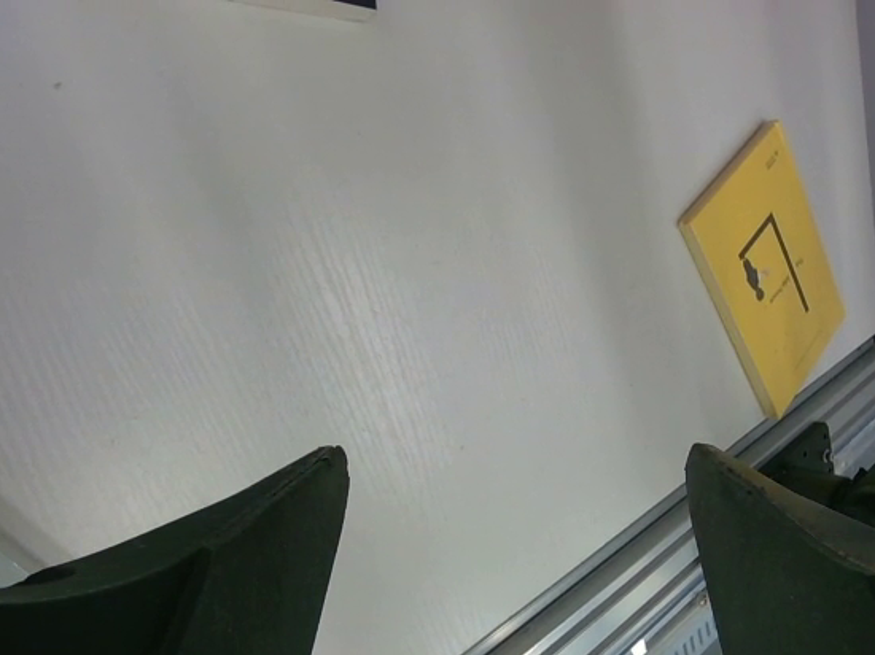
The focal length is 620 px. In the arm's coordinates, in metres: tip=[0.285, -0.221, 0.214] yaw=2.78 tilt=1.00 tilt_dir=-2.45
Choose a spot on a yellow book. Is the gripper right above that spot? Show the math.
Yellow book: pixel (751, 237)
Going straight down, the gripper lands at: (276, 404)
Offset right in the image ~ 0.383 m
Offset up in the image ~ 0.119 m
Image right, in the arm's axes = (cos(yaw), sin(yaw)) = (cos(2.78), sin(2.78)) = (-0.935, 0.354)
Image up, in the arm's axes = (-sin(yaw), cos(yaw)) = (-0.354, -0.935)
Move = offset right * image right + offset up * image up = 0.383 * (-0.935, 0.354) + 0.119 * (-0.354, -0.935) = (-0.400, 0.024) m
Goal = tip + move = (0.285, -0.221) + (-0.400, 0.024) = (-0.115, -0.197) m
Length of the move = sqrt((-0.400)**2 + 0.024**2) = 0.401 m
Lined up (within 0.02 m)? 0.401 >= 0.02, so no
